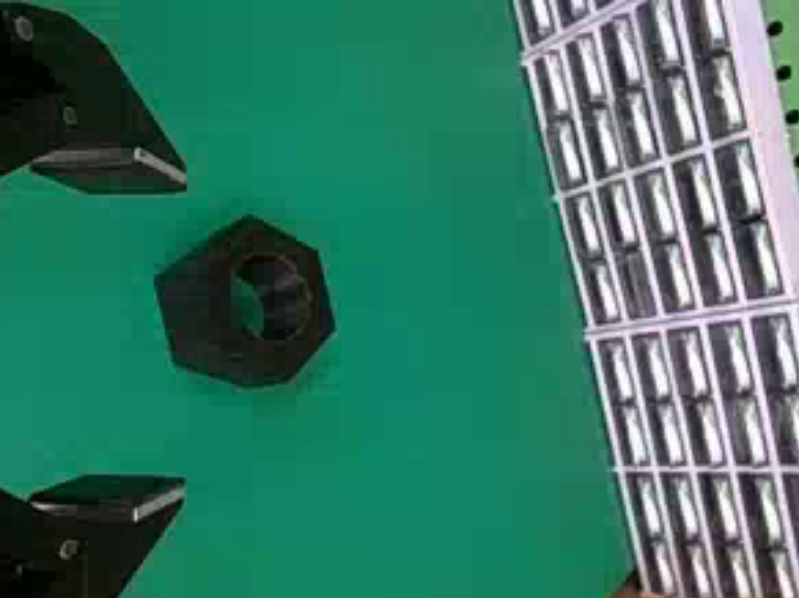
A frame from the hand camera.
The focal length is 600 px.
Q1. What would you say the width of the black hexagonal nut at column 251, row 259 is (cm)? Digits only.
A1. 9.3

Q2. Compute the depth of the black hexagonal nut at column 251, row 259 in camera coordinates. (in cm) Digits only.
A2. 35.9

